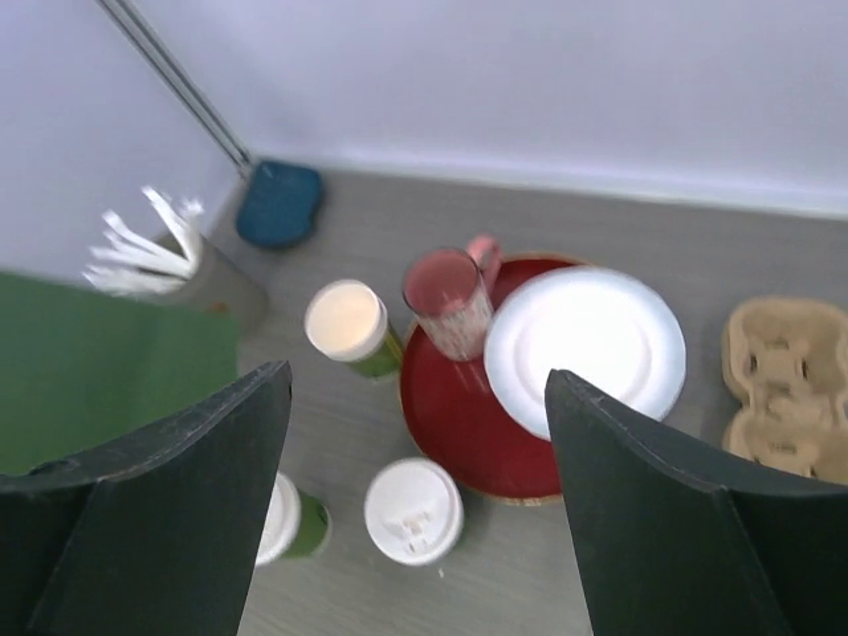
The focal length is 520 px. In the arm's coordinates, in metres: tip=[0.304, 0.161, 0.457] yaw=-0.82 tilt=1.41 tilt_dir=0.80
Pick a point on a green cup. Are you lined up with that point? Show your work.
Green cup: at (349, 327)
Where the gripper would land if lowered straight down: (554, 552)
Offset right in the picture ≈ -0.182 m
Offset up in the picture ≈ 0.217 m
Picture right, in the arm's axes = (cos(yaw), sin(yaw)) = (cos(-0.82), sin(-0.82)) = (0.682, -0.731)
Picture up, in the arm's axes = (-sin(yaw), cos(yaw)) = (0.731, 0.682)
Move = offset right × picture right + offset up × picture up = -0.182 × (0.682, -0.731) + 0.217 × (0.731, 0.682) = (0.035, 0.281) m
Goal = tip + move = (0.304, 0.161) + (0.035, 0.281) = (0.339, 0.442) m
Distance to move = √(0.035² + 0.281²) = 0.283 m
Lined up (within 0.02 m)? 0.283 ≥ 0.02, so no
